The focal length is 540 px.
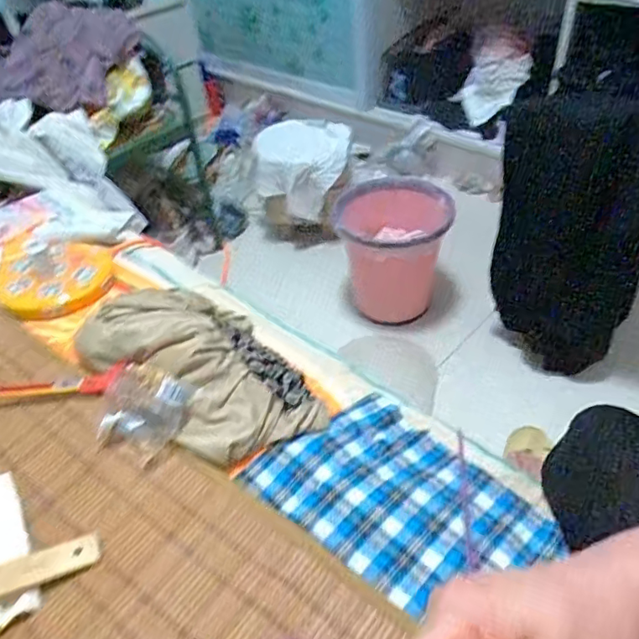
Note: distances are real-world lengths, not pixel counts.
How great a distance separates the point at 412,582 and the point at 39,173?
1034 mm

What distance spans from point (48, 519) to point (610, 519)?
0.554 metres

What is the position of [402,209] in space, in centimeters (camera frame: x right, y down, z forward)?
(19.6, -26.1, 128.2)

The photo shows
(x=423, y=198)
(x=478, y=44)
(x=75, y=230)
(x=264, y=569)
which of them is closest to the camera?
(x=264, y=569)

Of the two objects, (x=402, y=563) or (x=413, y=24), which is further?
(x=413, y=24)

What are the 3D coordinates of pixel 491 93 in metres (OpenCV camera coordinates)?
(0.531, -0.696, 1.667)

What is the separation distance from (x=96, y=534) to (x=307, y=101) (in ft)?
5.899

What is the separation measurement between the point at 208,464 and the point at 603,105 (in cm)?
128.4

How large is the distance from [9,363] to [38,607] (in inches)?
12.76

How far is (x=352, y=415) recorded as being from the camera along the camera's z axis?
0.611 metres

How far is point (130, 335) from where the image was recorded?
63.3 cm

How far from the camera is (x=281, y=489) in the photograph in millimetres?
528

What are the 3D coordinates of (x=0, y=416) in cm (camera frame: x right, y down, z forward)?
(-36.5, 11.1, 61.9)

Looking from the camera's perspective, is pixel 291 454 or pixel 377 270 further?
pixel 377 270

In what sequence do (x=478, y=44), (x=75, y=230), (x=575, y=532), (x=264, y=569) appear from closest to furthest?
(x=264, y=569)
(x=575, y=532)
(x=75, y=230)
(x=478, y=44)

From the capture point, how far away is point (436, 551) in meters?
0.478

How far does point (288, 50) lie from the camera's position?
1.921 meters

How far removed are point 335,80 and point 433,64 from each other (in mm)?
364

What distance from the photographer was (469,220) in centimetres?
173.1

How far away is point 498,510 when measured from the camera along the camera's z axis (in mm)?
517

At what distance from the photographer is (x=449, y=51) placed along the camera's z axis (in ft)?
5.286

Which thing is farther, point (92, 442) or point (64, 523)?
point (92, 442)

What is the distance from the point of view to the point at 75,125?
3.921ft
